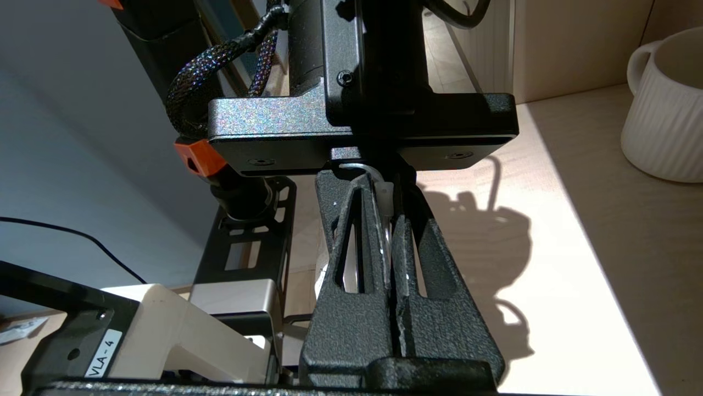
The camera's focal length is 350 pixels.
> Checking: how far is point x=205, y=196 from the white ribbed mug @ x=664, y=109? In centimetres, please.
Roughly 112.0 cm.
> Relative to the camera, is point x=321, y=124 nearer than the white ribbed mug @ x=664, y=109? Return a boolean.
True
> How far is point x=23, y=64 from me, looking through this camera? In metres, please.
Roughly 0.730 m.
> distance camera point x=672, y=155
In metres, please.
The depth is 0.297 m.
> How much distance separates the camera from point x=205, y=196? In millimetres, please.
It's 1137 mm away.
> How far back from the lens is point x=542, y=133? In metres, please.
It's about 0.393 m away.
